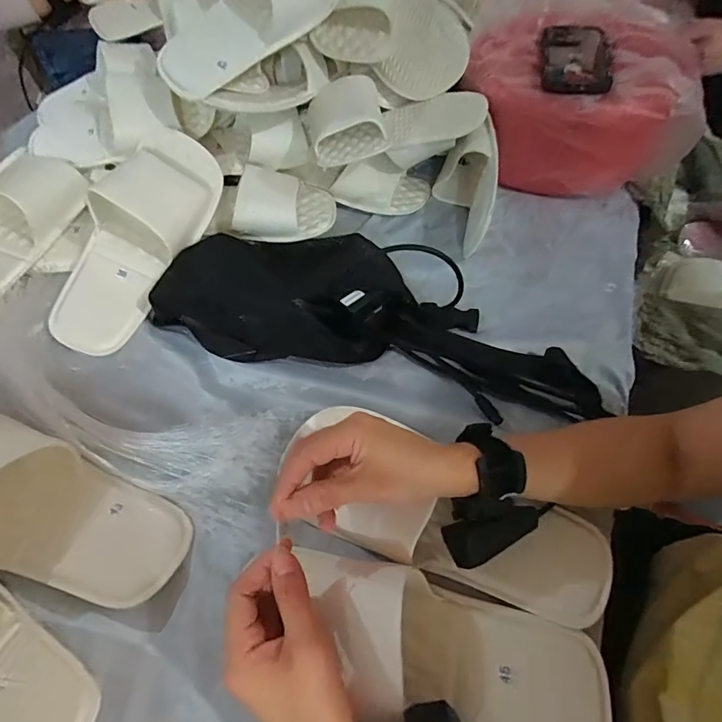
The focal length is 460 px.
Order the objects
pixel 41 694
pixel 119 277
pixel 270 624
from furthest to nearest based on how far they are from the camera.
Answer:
pixel 119 277, pixel 41 694, pixel 270 624

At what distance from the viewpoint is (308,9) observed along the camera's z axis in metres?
0.52

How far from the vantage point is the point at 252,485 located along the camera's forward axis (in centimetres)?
39.8

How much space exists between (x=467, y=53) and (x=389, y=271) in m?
0.34

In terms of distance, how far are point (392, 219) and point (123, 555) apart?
0.47 meters

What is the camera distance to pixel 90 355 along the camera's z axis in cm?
48.7

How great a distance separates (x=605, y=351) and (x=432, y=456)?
27.9 cm

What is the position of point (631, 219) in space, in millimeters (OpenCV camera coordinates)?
(361, -189, 620)

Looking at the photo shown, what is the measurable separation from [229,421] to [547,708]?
32.8 centimetres

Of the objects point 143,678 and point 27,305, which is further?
point 27,305

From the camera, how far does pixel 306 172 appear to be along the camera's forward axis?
0.63 metres

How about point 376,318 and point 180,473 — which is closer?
point 180,473

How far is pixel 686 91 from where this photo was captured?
0.52 m

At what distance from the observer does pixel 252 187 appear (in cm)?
53.8

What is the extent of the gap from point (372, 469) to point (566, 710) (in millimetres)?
216

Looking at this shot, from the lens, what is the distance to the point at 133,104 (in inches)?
20.93

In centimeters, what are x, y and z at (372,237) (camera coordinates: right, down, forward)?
(1.4, -15.8, 59.4)

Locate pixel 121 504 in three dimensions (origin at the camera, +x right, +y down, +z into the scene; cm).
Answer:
(-20.3, 12.2, 39.3)

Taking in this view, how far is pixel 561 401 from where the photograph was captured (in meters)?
0.45

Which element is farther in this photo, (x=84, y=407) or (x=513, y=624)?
(x=84, y=407)

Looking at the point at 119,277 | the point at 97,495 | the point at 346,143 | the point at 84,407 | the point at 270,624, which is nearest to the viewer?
the point at 270,624

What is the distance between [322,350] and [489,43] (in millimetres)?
468

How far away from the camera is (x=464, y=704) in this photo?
316mm
